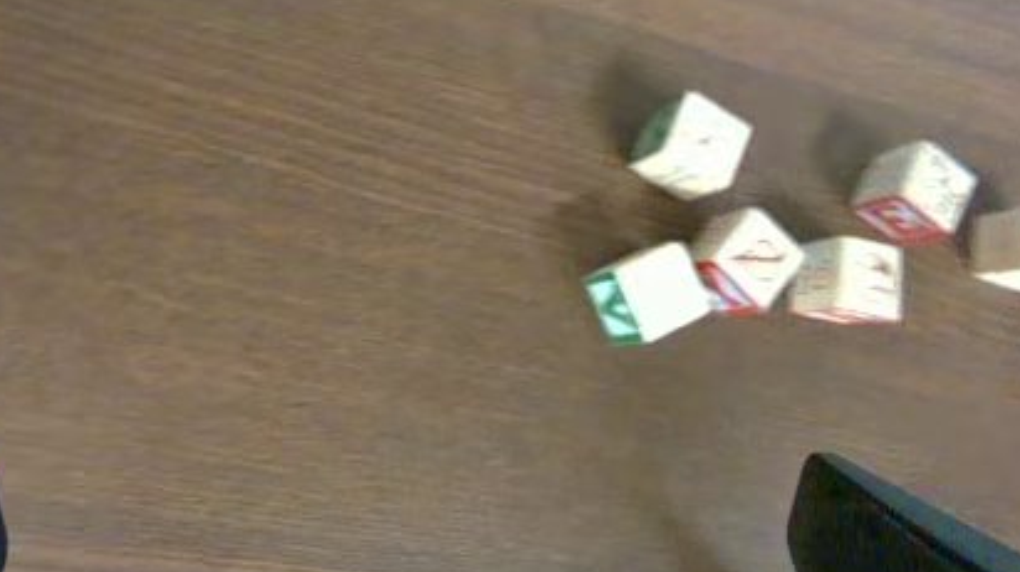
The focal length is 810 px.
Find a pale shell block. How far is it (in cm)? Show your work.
Position in the image: (694, 139)
Opposite edges: (648, 125), (737, 169)
Span in the image = √((737 − 648)² + (169 − 125)²) = 99 px
Physical span ≈ 3.9 cm
Depth = focal length × physical span ÷ span in the image = 810 × 3.9 ÷ 99 = 31.9 cm
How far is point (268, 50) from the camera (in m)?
0.32
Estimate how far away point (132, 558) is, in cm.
27.4
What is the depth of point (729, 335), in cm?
34.3
